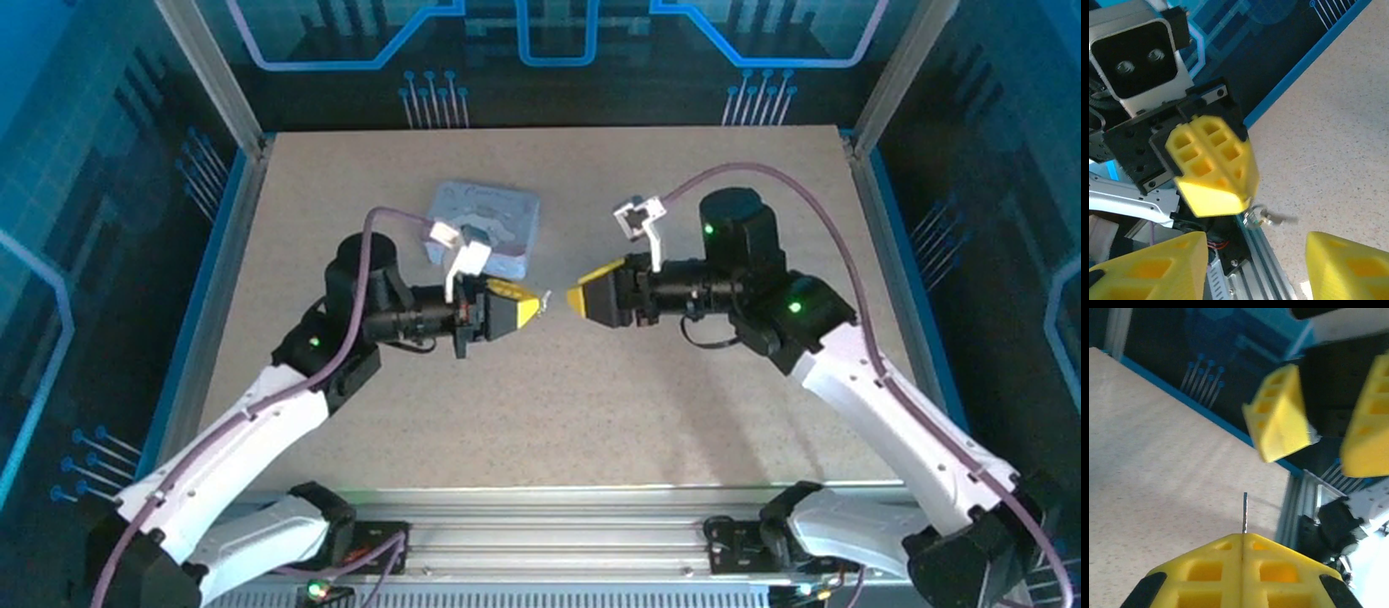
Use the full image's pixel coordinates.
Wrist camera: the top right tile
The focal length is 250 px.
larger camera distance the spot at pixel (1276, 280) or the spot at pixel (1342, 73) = spot at pixel (1342, 73)
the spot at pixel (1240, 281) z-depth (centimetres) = 46
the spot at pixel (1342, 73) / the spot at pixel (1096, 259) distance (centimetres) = 80
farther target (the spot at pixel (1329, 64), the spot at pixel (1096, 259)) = spot at pixel (1096, 259)
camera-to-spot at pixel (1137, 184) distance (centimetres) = 20
